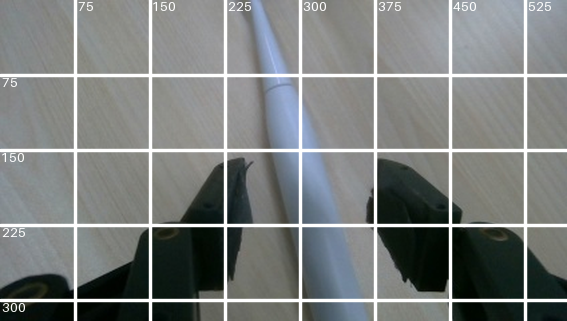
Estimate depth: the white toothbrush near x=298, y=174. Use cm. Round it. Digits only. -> 14
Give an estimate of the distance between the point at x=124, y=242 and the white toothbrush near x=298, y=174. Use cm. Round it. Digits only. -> 9
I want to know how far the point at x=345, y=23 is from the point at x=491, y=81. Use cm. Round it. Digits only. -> 11
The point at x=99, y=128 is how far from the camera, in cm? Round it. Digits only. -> 15
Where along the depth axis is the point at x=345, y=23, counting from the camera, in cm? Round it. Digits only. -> 19
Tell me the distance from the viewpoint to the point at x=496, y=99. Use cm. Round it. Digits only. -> 20
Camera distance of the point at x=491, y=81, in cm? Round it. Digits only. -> 20
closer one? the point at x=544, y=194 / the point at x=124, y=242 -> point at x=124, y=242
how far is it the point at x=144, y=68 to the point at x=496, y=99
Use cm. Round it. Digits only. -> 23
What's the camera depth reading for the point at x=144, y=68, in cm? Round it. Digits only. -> 16
